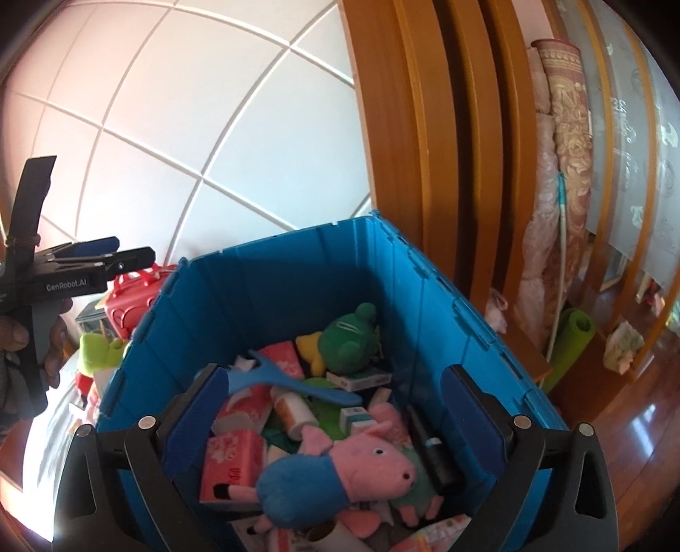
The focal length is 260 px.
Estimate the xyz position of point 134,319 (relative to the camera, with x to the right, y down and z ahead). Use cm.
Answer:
(-57.2, 8.2, 58.4)

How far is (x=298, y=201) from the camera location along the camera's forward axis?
671mm

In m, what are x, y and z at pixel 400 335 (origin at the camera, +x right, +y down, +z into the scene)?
(0.105, 0.072, 0.414)

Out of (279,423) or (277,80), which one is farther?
(277,80)

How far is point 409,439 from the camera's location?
30.3 centimetres

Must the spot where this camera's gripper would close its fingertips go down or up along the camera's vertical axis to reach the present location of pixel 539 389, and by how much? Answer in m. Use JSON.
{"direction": "down", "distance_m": 0.035}

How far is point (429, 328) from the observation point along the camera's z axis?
0.978ft

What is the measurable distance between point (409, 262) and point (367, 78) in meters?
0.424

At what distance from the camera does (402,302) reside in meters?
0.381

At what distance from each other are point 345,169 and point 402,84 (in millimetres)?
276

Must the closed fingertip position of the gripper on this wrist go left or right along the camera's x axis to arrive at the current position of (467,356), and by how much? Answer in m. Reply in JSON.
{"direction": "right", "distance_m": 0.121}

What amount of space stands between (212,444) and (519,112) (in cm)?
95.1

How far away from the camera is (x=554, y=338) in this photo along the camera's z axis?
2.523 feet

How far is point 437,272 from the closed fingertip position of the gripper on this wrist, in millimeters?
195

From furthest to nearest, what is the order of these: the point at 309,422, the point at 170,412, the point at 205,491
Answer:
the point at 309,422, the point at 205,491, the point at 170,412

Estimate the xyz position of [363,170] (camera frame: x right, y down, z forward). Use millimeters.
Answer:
(74, -320, 645)

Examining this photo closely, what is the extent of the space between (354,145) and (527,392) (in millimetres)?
653

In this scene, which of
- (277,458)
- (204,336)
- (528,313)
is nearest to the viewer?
(277,458)

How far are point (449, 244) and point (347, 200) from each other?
0.974 ft

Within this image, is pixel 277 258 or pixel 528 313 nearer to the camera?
pixel 277 258

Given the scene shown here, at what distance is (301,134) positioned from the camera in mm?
573

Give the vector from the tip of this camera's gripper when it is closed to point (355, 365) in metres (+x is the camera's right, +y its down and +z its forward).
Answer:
(0.035, 0.095, 0.320)

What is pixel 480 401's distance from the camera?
0.253ft

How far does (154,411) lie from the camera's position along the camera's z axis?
0.800ft

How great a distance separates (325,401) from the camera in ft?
1.355

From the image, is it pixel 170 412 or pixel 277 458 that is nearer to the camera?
pixel 170 412

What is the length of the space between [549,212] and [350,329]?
2.337 ft
